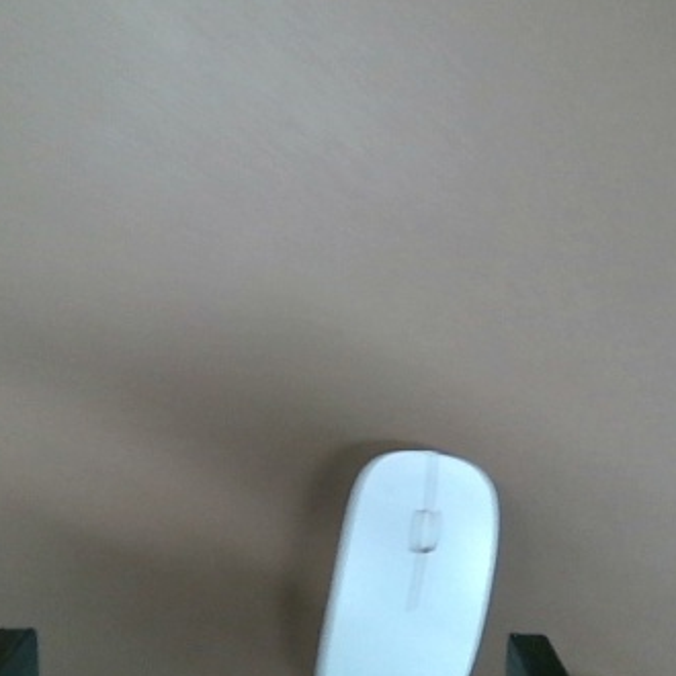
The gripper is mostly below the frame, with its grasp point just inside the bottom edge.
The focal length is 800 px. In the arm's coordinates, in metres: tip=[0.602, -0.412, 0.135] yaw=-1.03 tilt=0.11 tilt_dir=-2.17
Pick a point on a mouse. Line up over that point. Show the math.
Mouse: at (420, 535)
Going straight down, the gripper lands at: (279, 442)
Gap right in the image ≈ 0.051 m
Gap up in the image ≈ -0.031 m
Image right, in the arm's axes = (cos(yaw), sin(yaw)) = (cos(-1.03), sin(-1.03)) = (0.515, -0.857)
Image up, in the arm's axes = (-sin(yaw), cos(yaw)) = (0.857, 0.515)
Move = gap right × image right + gap up × image up = 0.051 × (0.515, -0.857) + (-0.031) × (0.857, 0.515) = (0.000, -0.060) m
New position = tip + move = (0.602, -0.412) + (0.000, -0.060) = (0.602, -0.472) m
Distance to move = √(0.000² + (-0.060)²) = 0.060 m
Lined up to begin with (within 0.02 m)? 0.060 ≥ 0.02, so no
